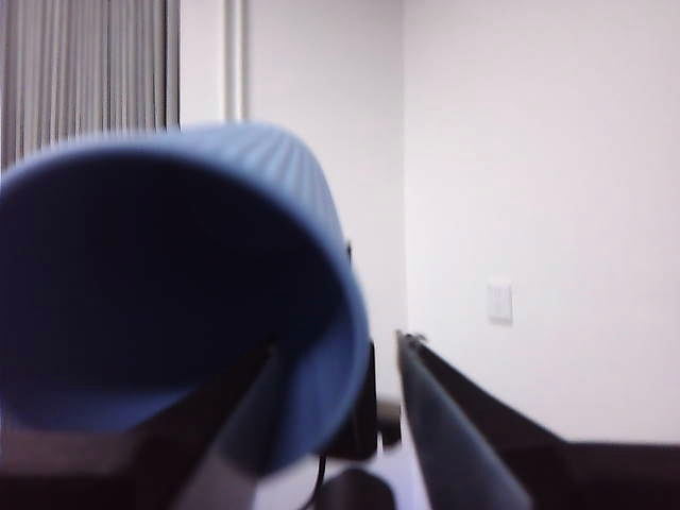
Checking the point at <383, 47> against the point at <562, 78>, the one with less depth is the point at <562, 78>.
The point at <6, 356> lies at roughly 10.0 centimeters from the camera.
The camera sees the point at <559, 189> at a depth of 93.9 centimeters.
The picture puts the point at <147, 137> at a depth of 9.2 centimeters.
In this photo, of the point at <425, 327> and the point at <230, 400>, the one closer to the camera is the point at <230, 400>.
